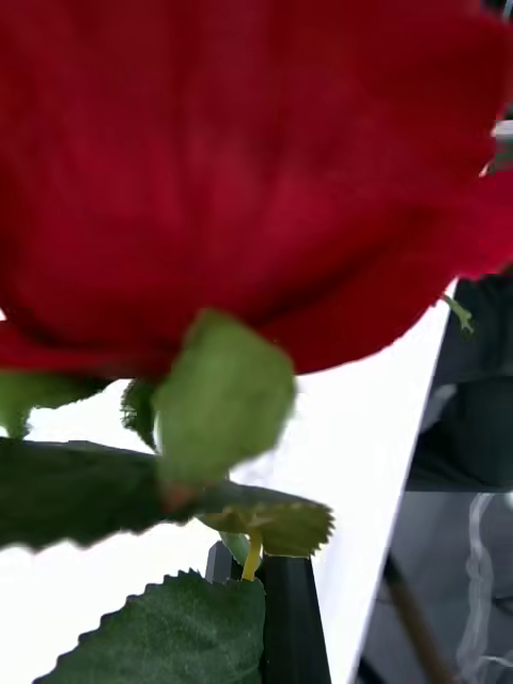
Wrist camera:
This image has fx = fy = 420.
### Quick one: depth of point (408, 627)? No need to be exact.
74cm

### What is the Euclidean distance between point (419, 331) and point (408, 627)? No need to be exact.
61cm

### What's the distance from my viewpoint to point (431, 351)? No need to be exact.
44cm

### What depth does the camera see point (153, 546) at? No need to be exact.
32cm

